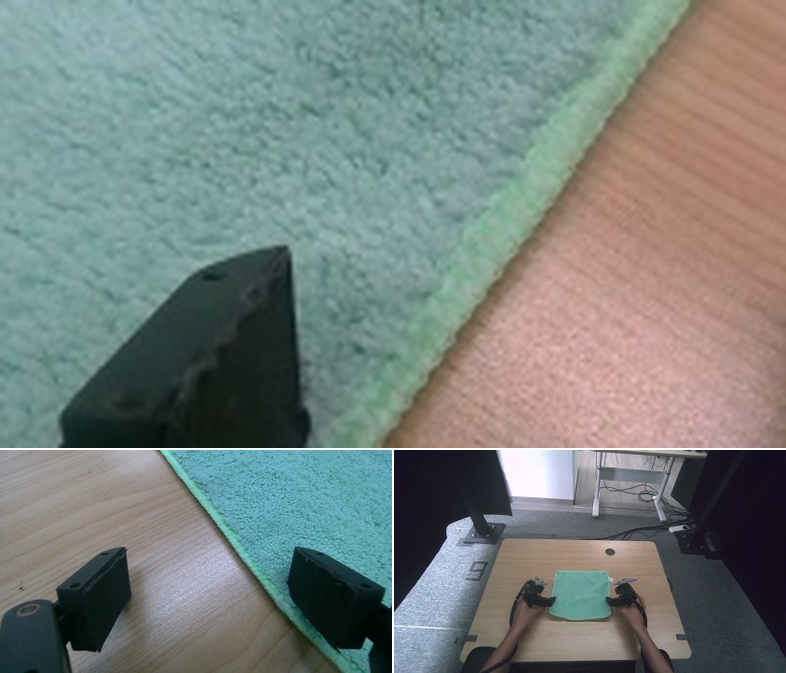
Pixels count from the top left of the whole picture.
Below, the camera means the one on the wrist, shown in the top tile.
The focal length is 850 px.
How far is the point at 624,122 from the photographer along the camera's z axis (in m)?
0.11

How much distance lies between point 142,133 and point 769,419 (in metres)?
0.09

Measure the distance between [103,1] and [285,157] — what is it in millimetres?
37

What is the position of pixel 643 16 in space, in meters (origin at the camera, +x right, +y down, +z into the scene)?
(0.033, -0.027, 0.109)

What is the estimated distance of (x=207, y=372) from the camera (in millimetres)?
70

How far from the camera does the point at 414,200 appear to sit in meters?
0.10

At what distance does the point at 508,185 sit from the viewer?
99 millimetres

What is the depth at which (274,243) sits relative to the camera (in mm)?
100

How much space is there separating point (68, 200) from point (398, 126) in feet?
0.13

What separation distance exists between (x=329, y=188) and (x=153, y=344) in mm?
34

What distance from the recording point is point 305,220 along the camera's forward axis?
0.331ft

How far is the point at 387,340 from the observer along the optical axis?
0.09m

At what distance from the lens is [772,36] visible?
0.399 feet

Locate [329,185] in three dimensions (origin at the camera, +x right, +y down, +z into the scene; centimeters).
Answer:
(-0.7, -0.5, 10.2)

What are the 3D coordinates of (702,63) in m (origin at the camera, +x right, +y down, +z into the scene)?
(0.045, -0.023, 0.120)

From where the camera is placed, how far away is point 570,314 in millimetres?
108
